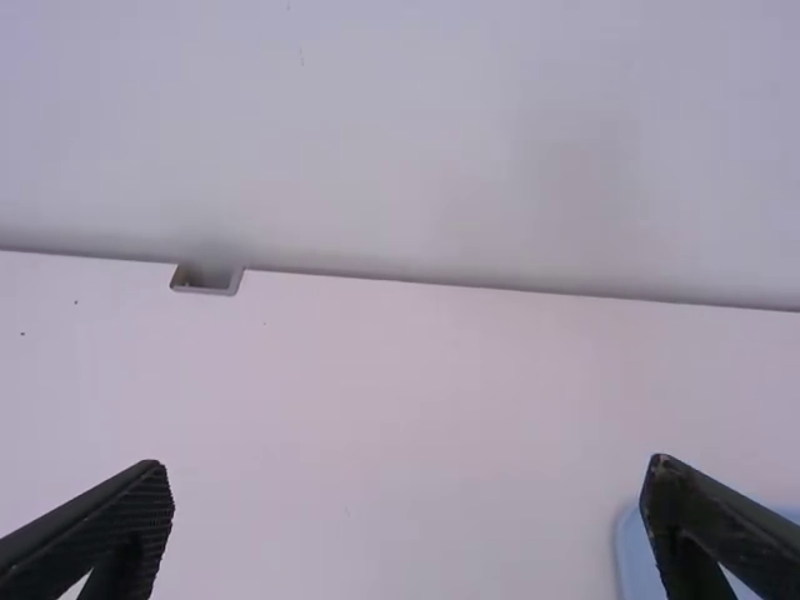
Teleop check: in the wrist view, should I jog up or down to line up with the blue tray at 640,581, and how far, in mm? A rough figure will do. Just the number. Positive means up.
-229
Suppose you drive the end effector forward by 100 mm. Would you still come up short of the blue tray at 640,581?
yep
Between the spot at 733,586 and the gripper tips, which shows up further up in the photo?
the gripper tips
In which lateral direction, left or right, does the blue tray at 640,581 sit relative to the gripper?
right
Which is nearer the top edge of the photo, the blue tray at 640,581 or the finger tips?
the finger tips
